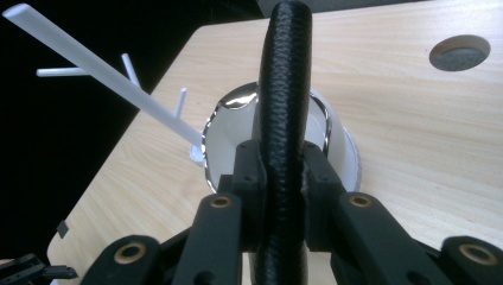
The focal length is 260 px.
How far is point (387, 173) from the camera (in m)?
0.252
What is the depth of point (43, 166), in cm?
58.9
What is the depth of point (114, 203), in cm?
46.9
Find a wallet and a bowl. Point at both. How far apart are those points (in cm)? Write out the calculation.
Wallet: at (285, 89), depth ~ 9.1 cm
Bowl: at (229, 139), depth ~ 28.2 cm
Difference in the image plane ~ 3.9 cm
Depth difference = 28.2 - 9.1 = 19.1 cm
Total distance = sqrt(difference in the image plane**2 + depth difference**2) = sqrt(3.9**2 + 19.1**2) = 19.5 cm
